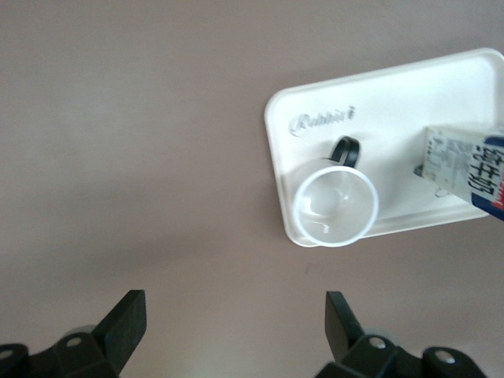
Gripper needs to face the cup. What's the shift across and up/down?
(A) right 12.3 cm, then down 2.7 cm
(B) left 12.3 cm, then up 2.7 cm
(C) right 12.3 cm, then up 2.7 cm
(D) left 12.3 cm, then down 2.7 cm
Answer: C
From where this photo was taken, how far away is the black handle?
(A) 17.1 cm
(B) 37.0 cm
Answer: B
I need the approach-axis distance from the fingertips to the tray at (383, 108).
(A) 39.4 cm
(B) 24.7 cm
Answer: B
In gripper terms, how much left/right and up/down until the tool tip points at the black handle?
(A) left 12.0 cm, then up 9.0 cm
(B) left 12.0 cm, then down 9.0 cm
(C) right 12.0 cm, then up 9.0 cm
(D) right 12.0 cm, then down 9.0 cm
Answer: C
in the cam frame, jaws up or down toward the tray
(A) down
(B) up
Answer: B
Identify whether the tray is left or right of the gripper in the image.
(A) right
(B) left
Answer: A
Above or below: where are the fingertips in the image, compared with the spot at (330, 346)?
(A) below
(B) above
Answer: B
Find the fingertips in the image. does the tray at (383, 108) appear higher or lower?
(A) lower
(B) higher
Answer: B
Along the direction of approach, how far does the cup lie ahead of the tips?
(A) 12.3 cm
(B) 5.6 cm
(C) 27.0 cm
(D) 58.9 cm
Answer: C
